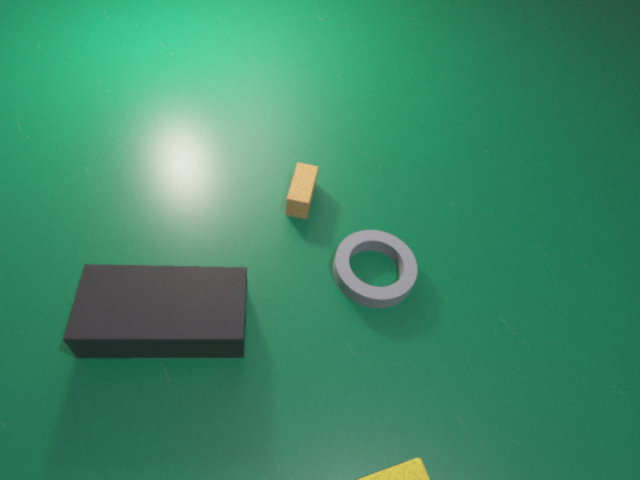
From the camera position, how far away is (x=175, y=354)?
1.821ft

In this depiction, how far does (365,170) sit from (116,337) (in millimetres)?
458

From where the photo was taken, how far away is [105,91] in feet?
2.73

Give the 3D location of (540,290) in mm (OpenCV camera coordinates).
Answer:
(315, 72, 683)

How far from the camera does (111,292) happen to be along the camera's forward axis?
1.795 ft

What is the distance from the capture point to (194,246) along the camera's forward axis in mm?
661

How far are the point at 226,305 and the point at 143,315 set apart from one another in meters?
0.09

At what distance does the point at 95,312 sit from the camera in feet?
1.74

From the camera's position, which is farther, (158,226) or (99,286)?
(158,226)

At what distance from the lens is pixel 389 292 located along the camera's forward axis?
624mm

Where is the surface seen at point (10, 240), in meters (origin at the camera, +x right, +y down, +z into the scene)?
(-0.410, 0.001, 0.633)

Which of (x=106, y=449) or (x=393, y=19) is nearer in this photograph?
(x=106, y=449)

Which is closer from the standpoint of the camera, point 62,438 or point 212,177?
point 62,438

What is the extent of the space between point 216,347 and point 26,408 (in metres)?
0.21

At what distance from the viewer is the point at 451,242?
71.8 cm

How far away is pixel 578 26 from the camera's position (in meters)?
1.18

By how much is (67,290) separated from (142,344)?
14.9 cm

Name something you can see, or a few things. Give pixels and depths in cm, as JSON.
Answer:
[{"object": "box", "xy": [158, 312], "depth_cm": 53.9}]
